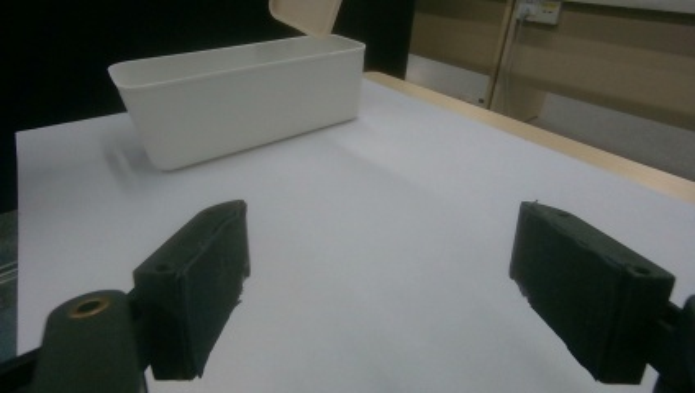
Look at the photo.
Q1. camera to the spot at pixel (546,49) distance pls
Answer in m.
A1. 1.565 meters.

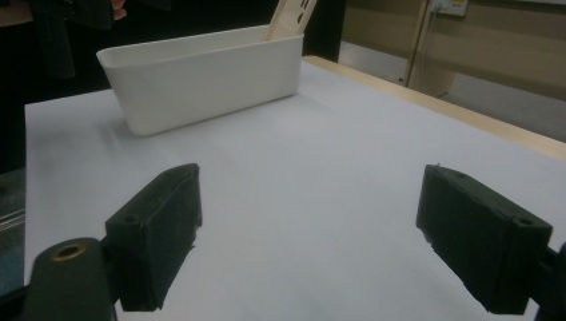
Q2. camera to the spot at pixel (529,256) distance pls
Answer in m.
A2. 0.068 meters.

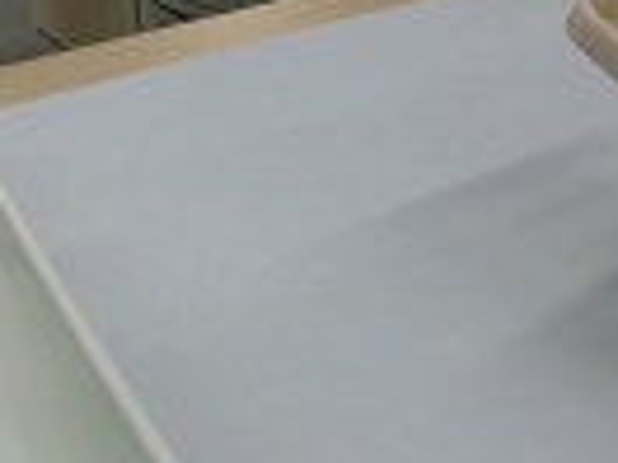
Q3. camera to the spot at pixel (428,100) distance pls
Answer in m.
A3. 0.479 meters.

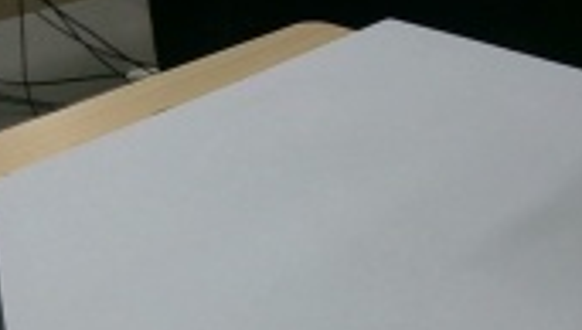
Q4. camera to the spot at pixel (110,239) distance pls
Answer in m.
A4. 0.459 meters.

